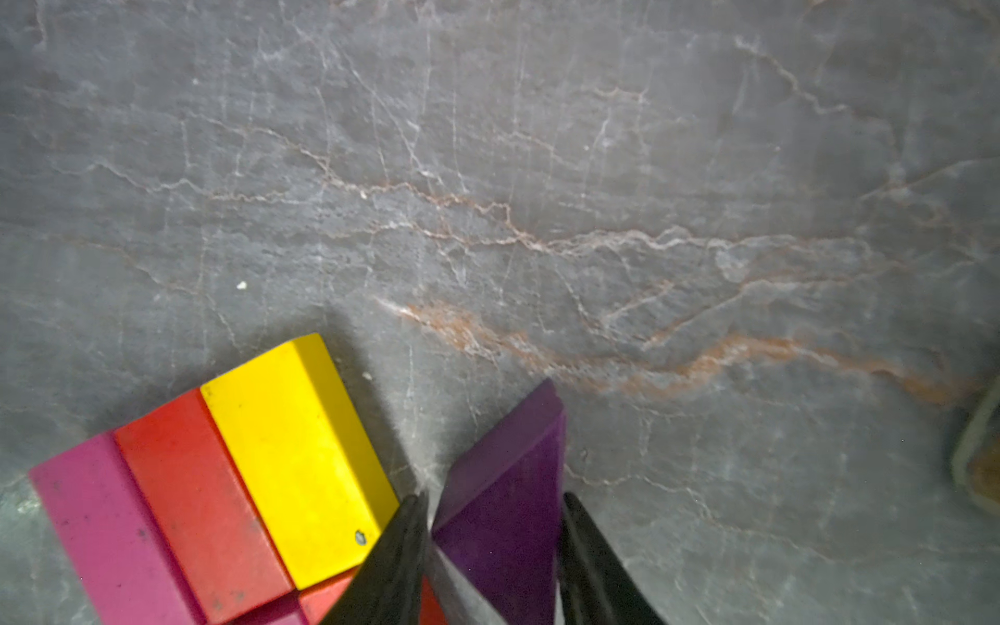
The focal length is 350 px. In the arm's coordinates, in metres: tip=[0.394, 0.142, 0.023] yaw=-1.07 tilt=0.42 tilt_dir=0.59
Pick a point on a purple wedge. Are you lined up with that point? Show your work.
Purple wedge: at (503, 502)
Going straight down, the gripper lands at: (491, 511)
Error right in the image ≈ 0.004 m
Error up in the image ≈ 0.011 m
Image right, in the arm's axes = (cos(yaw), sin(yaw)) = (cos(-1.07), sin(-1.07)) = (0.480, -0.877)
Image up, in the arm's axes = (-sin(yaw), cos(yaw)) = (0.877, 0.480)
Move = error right · image right + error up · image up = 0.004 · (0.480, -0.877) + 0.011 · (0.877, 0.480) = (0.012, 0.002) m
Target = tip + move = (0.394, 0.142) + (0.012, 0.002) = (0.406, 0.144) m
Distance to move = √(0.012² + 0.002²) = 0.012 m
Lined up (within 0.02 m)? 0.012 < 0.02, so yes
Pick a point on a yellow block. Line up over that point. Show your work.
Yellow block: at (292, 460)
Going straight down, the gripper lands at: (491, 511)
Error right in the image ≈ -0.055 m
Error up in the image ≈ 0.013 m
Image right, in the arm's axes = (cos(yaw), sin(yaw)) = (cos(-1.07), sin(-1.07)) = (0.480, -0.877)
Image up, in the arm's axes = (-sin(yaw), cos(yaw)) = (0.877, 0.480)
Move = error right · image right + error up · image up = -0.055 · (0.480, -0.877) + 0.013 · (0.877, 0.480) = (-0.015, 0.054) m
Target = tip + move = (0.394, 0.142) + (-0.015, 0.054) = (0.379, 0.196) m
Distance to move = √((-0.015)² + 0.054²) = 0.056 m
Lined up already (within 0.02 m)? 0.056 ≥ 0.02, so no
